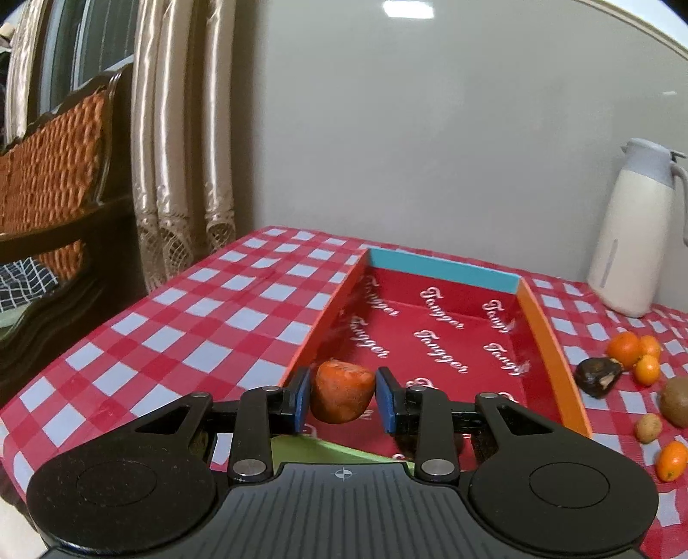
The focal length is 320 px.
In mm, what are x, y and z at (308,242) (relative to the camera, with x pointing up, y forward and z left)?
(86, 505, 56)

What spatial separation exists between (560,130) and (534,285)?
271mm

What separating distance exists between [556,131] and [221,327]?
0.566m

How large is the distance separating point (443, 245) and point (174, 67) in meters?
0.582

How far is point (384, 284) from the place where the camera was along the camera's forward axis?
339mm

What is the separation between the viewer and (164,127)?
1.438ft

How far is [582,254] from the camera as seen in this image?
45.9 cm

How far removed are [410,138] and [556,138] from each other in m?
0.257

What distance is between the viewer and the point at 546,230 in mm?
469

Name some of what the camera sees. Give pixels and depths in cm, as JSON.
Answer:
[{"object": "held orange fruit", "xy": [342, 391], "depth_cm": 13.2}]

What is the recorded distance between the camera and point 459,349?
0.276 m

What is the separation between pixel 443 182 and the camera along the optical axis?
500mm

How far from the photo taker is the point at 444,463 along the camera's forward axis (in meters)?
0.062

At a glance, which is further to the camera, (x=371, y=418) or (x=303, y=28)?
(x=303, y=28)

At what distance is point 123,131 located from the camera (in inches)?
19.85

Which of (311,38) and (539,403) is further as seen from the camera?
(311,38)

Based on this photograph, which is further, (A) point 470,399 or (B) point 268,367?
(B) point 268,367

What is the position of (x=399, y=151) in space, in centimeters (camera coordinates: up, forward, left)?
(24.7, 50.1, -9.5)
